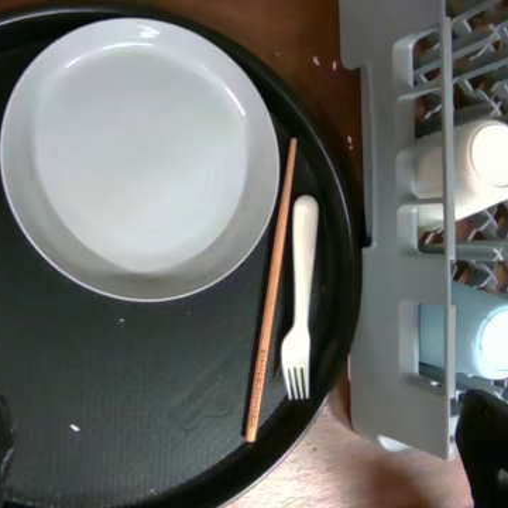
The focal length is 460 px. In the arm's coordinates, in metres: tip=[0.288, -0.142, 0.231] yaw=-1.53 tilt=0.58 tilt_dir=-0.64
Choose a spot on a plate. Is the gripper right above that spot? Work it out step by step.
Plate: at (140, 154)
Where the gripper would land: (105, 297)
Offset right in the picture ≈ 0.022 m
Offset up in the picture ≈ 0.100 m
Picture right, in the arm's axes = (cos(yaw), sin(yaw)) = (cos(-1.53), sin(-1.53)) = (0.041, -0.999)
Picture up, in the arm's axes = (-sin(yaw), cos(yaw)) = (0.999, 0.041)
Move = offset right · picture right + offset up · picture up = 0.022 · (0.041, -0.999) + 0.100 · (0.999, 0.041) = (0.101, -0.018) m
Goal = tip + move = (0.288, -0.142) + (0.101, -0.018) = (0.389, -0.160) m
Length of the move = √(0.101² + (-0.018)²) = 0.103 m
Lined up (within 0.02 m)? 0.103 ≥ 0.02, so no
